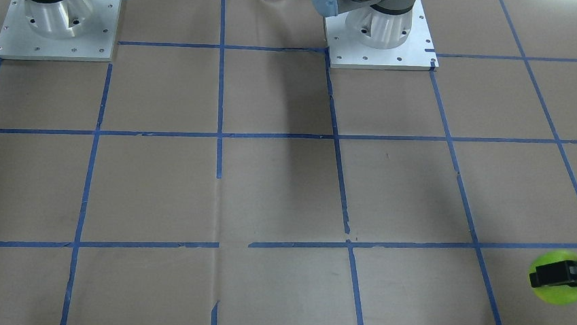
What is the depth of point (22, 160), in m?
0.919
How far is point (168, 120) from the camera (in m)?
0.983
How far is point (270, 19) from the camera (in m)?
1.141
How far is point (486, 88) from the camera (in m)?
1.063
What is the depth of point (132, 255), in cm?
83.5
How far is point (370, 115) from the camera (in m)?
1.013
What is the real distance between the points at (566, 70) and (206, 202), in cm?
89.4
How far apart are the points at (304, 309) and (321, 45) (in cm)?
61.4
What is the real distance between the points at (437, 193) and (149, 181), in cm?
56.2
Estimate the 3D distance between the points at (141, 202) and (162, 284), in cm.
16.5
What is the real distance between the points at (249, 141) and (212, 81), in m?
0.174
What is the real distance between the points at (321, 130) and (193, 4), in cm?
46.5
